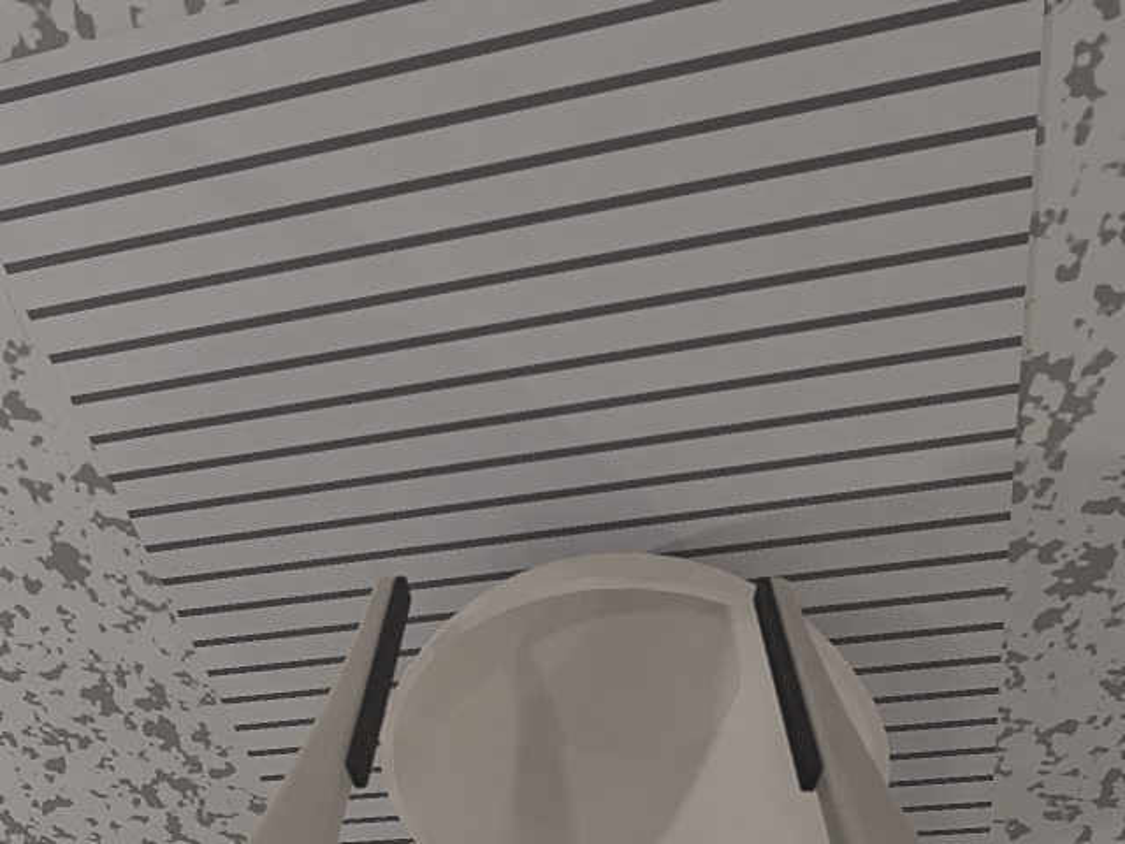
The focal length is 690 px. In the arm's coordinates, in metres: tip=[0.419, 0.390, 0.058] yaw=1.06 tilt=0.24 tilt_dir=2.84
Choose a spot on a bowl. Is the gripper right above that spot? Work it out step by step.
Bowl: pixel (605, 714)
Going straight down, the gripper lands at: (590, 469)
Offset right in the image: about 0.005 m
Offset up in the image: about -0.078 m
Image right, in the arm's axes = (cos(yaw), sin(yaw)) = (cos(1.06), sin(1.06)) = (0.489, 0.872)
Image up, in the arm's axes = (-sin(yaw), cos(yaw)) = (-0.872, 0.489)
Move = offset right * image right + offset up * image up = 0.005 * (0.489, 0.872) + (-0.078) * (-0.872, 0.489) = (0.070, -0.034) m
Target = tip + move = (0.419, 0.390) + (0.070, -0.034) = (0.489, 0.356) m
Length of the move = sqrt(0.070^2 + (-0.034)^2) = 0.078 m
Lined up (within 0.02 m)? 0.078 >= 0.02, so no
